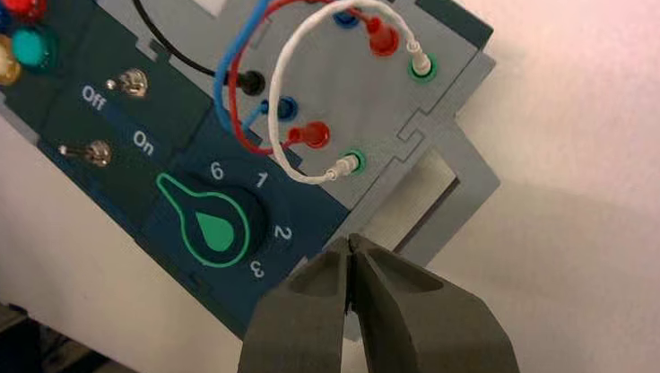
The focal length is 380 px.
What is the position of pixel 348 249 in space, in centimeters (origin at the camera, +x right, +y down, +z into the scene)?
(0.6, 2.0, 12.4)

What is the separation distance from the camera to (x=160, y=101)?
0.22m

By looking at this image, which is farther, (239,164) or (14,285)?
(14,285)

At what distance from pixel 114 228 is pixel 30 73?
0.16 m

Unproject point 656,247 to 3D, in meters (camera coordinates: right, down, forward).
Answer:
(0.203, 0.037, 0.237)

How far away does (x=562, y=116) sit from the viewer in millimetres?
241

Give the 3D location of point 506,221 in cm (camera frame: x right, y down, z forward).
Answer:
(12.0, 2.4, 26.0)

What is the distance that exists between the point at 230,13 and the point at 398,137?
113 millimetres

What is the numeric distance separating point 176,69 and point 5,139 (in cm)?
29.7

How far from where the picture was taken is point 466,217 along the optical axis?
0.18 meters

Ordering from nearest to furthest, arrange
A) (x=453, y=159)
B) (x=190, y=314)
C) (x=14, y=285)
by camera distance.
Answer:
(x=453, y=159)
(x=190, y=314)
(x=14, y=285)

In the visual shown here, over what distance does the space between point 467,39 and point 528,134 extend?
105 millimetres

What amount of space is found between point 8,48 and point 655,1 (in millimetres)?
400

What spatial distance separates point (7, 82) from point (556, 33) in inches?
14.12

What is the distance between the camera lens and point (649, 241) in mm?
237

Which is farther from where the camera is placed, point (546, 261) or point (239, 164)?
point (546, 261)

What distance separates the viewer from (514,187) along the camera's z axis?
0.838 ft

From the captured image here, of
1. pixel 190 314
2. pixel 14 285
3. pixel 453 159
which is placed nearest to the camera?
pixel 453 159

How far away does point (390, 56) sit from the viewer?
0.601ft

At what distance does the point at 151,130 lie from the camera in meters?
0.23

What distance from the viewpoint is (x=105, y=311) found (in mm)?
382

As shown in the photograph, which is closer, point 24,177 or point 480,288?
point 480,288

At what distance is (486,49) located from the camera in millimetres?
248
